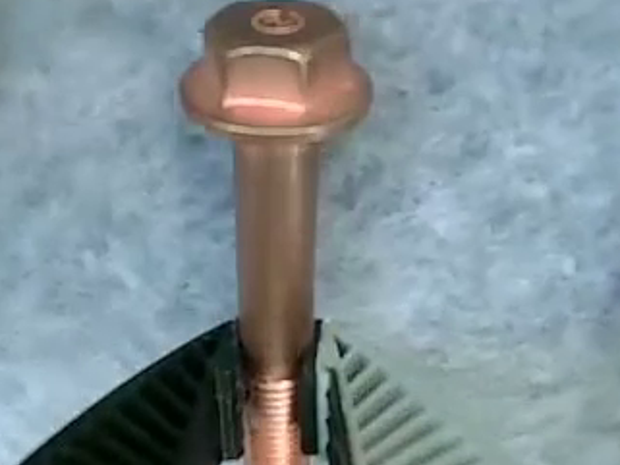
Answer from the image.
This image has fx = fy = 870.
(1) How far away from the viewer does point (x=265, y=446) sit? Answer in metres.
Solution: 0.126 m
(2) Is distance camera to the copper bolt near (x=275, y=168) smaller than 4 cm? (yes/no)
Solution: no
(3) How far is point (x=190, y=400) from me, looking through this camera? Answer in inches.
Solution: 4.4 in
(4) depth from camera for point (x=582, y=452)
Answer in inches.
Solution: 5.6 in
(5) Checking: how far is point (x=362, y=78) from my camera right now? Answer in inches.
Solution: 3.7 in
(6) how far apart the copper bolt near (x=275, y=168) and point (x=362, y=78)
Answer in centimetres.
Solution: 1.4 cm
